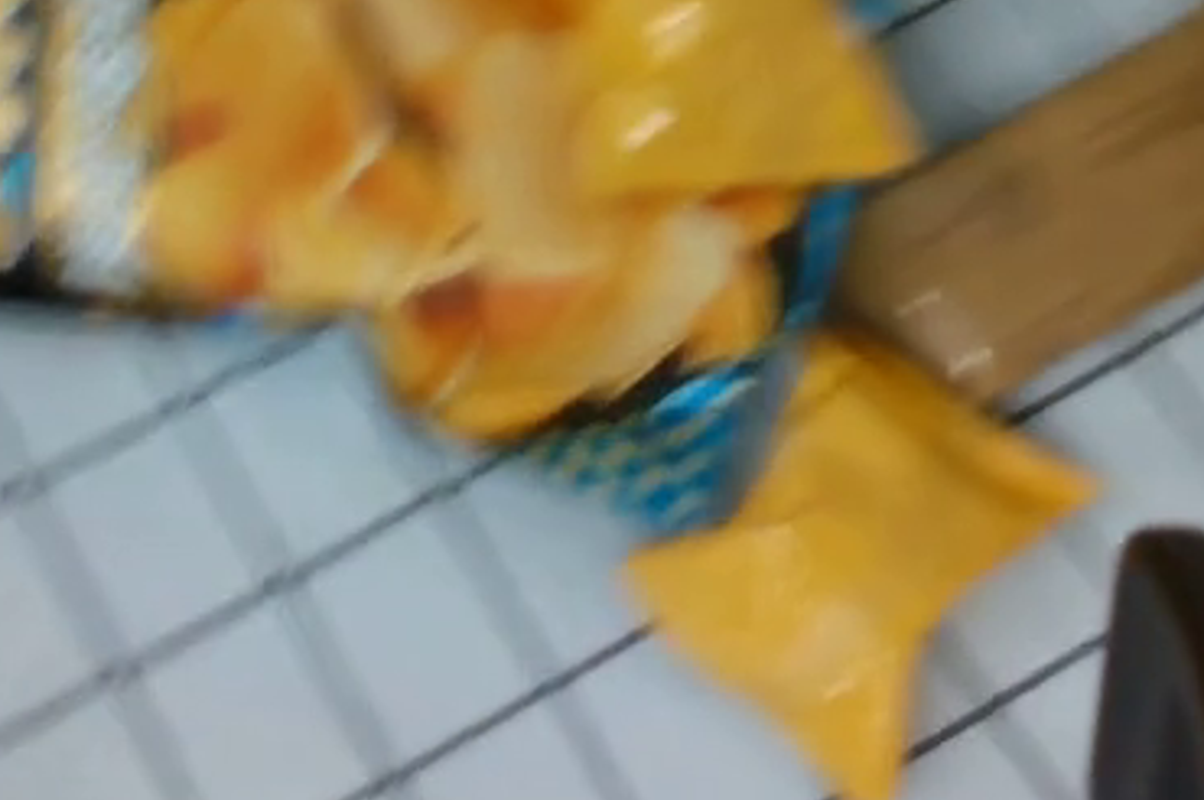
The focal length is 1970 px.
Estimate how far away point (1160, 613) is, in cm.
10.7
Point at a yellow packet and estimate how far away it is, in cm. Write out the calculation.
Position in the image: (847, 541)
Endpoints: (748, 697), (948, 393)
Size in the image = sqrt((948 - 748)^2 + (697 - 393)^2) = 364 px
Actual size: about 8.0 cm
Distance from the camera = focal length * actual size / size in the image = 1970 * 8.0 / 364 = 43.3 cm
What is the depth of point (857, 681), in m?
0.405
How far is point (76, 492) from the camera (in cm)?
44.5
